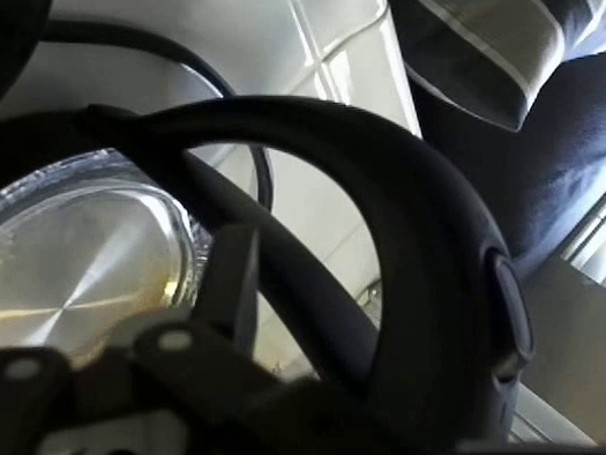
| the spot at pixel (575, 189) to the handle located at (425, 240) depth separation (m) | 0.99 |
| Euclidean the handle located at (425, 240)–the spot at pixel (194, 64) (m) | 0.16 |
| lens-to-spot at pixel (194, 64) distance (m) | 0.37 |
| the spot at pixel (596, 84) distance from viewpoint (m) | 1.18 |
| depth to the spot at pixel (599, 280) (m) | 1.45 |
